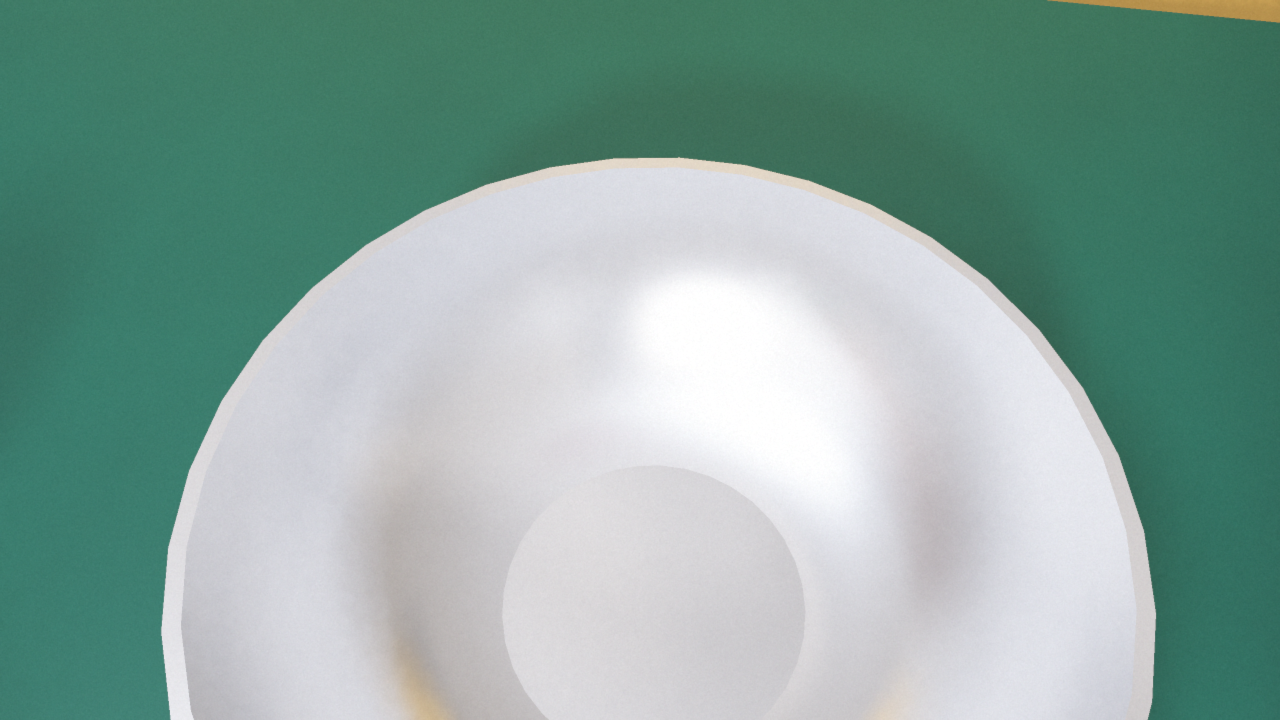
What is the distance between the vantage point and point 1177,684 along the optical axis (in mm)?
200

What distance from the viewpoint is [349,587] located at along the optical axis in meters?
0.19

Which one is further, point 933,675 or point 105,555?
point 105,555

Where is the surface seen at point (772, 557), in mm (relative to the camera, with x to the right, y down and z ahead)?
(30, 44, 212)

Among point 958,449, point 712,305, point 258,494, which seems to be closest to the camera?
point 258,494

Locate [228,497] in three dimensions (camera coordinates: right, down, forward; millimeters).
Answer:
(-75, 25, 171)

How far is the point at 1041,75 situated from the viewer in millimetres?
306

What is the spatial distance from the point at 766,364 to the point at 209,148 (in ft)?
0.61

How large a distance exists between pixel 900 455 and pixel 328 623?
0.12 meters

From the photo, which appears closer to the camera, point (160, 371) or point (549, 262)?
point (549, 262)

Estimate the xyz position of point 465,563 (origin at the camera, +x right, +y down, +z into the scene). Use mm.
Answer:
(-39, 45, 209)

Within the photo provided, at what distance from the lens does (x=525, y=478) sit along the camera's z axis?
221 mm

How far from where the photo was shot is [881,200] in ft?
0.91

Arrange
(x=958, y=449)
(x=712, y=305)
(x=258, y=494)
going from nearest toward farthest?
1. (x=258, y=494)
2. (x=958, y=449)
3. (x=712, y=305)

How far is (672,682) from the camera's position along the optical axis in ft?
0.65

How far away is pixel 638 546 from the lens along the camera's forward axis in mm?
213

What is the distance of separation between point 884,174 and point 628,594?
0.15 m

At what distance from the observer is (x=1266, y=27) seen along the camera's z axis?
319 millimetres

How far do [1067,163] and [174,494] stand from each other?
0.26 metres

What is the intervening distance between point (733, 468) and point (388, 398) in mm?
81

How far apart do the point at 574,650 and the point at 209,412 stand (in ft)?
0.37

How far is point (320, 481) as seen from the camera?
0.19m

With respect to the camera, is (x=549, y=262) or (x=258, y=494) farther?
(x=549, y=262)
